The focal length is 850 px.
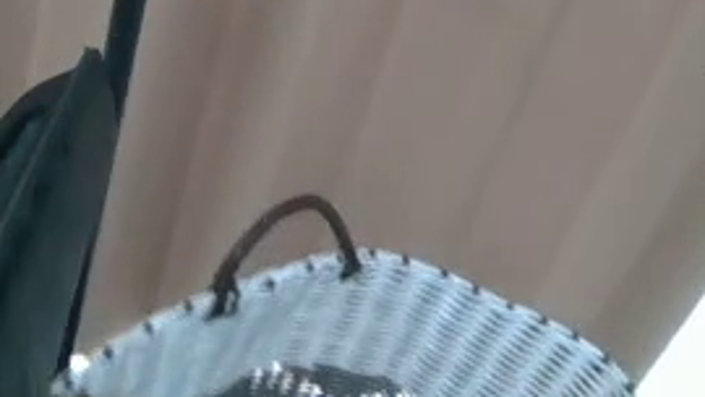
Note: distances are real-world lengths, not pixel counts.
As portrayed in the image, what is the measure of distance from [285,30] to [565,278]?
50.6cm

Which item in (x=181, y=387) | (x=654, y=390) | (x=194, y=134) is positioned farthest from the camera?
(x=654, y=390)

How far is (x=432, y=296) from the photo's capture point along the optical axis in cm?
79.2

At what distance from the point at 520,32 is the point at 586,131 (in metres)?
0.157

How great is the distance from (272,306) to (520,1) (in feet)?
1.362

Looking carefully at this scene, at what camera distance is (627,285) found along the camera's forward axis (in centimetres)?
113.3

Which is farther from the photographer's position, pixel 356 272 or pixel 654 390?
pixel 654 390

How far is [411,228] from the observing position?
1.055m

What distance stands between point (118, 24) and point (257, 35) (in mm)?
314

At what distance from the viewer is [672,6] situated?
0.879 m

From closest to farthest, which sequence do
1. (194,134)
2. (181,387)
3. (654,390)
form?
(181,387), (194,134), (654,390)

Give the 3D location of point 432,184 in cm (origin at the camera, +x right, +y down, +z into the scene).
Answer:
(9.7, -1.9, 101.5)

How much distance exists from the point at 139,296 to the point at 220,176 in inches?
8.66

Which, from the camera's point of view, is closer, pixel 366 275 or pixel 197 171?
pixel 366 275

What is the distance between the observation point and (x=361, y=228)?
105.3 centimetres

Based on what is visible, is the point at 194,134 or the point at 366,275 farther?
the point at 194,134

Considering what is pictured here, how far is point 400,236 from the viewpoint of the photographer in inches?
41.85

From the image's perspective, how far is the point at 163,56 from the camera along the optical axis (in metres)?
0.864

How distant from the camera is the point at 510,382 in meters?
0.819

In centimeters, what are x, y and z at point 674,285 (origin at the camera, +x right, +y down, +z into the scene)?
(43.2, 11.6, 113.0)

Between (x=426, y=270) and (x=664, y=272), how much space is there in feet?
1.598

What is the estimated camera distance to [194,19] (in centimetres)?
84.7

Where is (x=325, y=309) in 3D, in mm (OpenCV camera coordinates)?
(-24, 99, 777)
